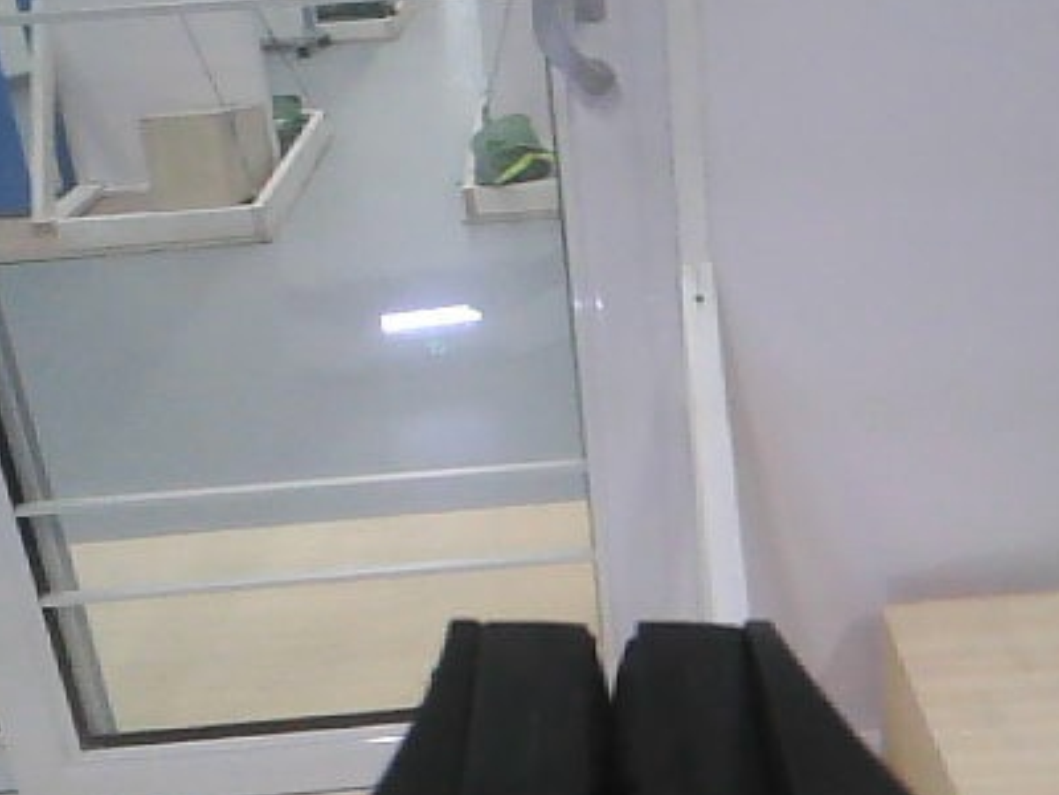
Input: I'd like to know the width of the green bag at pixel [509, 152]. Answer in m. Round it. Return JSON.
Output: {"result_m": 0.07}
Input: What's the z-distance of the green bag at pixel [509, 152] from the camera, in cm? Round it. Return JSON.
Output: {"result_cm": 122}
